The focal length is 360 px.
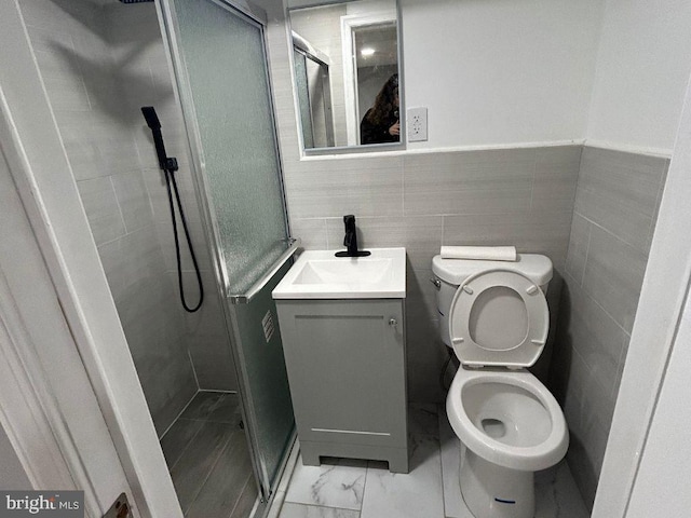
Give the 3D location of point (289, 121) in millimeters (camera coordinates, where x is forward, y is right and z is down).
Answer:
(1596, -247, -611)

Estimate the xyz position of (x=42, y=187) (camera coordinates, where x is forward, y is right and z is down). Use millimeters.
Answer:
(359, -302, -72)

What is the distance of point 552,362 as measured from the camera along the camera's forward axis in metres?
1.74

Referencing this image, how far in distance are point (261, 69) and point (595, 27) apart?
1.28m

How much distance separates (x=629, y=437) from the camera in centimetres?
49

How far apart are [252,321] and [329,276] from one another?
0.44 meters

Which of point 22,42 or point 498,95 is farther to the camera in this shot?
point 498,95

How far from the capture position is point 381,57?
4.80 ft

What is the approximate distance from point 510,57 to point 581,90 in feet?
0.98

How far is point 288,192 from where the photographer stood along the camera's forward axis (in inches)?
67.0

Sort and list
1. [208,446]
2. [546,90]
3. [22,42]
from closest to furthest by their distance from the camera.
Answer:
[22,42] < [546,90] < [208,446]

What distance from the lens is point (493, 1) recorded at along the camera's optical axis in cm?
134

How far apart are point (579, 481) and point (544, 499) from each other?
0.17 m

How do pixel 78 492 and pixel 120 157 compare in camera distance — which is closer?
pixel 78 492

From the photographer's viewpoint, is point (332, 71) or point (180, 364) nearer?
point (332, 71)

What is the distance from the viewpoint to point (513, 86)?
1.42 m

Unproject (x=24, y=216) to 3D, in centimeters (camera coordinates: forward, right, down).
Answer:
(35, -31, -4)

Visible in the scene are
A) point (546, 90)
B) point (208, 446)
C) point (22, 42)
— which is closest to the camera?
point (22, 42)

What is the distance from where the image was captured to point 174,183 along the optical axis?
1701 mm

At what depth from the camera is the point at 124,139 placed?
1625 mm

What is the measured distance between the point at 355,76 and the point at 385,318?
1.01m

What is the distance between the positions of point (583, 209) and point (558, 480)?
1136 millimetres

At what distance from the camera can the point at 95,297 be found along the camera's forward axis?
42 cm
